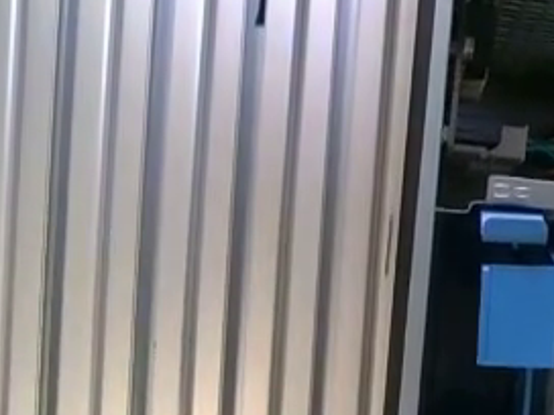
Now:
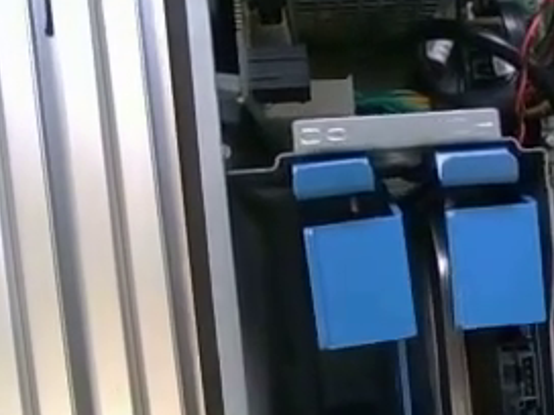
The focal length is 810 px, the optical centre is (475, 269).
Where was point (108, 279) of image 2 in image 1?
[272, 246]
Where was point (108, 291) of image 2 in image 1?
[270, 257]
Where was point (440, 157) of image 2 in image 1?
out of view
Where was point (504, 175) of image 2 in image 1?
out of view
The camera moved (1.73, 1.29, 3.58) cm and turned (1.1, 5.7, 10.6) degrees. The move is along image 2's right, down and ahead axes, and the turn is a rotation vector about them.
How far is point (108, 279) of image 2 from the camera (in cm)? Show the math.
Match in image 1: (272, 246)
Lens distortion: small
Without the rotation = (272, 246) rotated by (-1.1, -5.7, -10.6) degrees = (185, 307)
Shift in x = 185 - 108 = 77 px
Pixels from centre = 185 - 475 = -290 px
Depth = (focal length · move right - pixels from centre · move ahead) / shift = (810 · 1.73 - (-290) · 3.58) / 77 = (1401.3 - (-1038.2)) / 77 = 2439.5 / 77 = 31.7 cm
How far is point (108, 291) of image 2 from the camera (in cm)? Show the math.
Match in image 1: (270, 257)
Lens distortion: small
Without the rotation = (270, 257) rotated by (-1.1, -5.7, -10.6) degrees = (185, 319)
Shift in x = 185 - 108 = 77 px
Pixels from centre = 185 - 475 = -290 px
Depth = (focal length · move right - pixels from centre · move ahead) / shift = (810 · 1.73 - (-290) · 3.58) / 77 = (1401.3 - (-1038.2)) / 77 = 2439.5 / 77 = 31.7 cm
